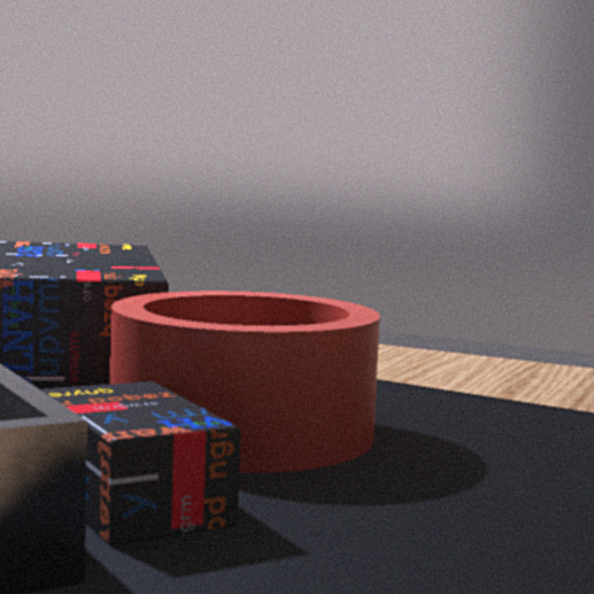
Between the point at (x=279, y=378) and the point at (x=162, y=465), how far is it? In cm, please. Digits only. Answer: 7.4
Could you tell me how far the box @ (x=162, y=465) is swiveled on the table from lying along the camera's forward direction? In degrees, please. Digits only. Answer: 29
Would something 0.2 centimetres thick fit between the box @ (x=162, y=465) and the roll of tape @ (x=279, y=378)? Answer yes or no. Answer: yes
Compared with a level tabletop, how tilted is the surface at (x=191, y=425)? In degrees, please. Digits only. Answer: 1
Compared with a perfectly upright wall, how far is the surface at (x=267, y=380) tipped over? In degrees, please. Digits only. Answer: 0
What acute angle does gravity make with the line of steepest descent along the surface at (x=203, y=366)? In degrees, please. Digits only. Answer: 0
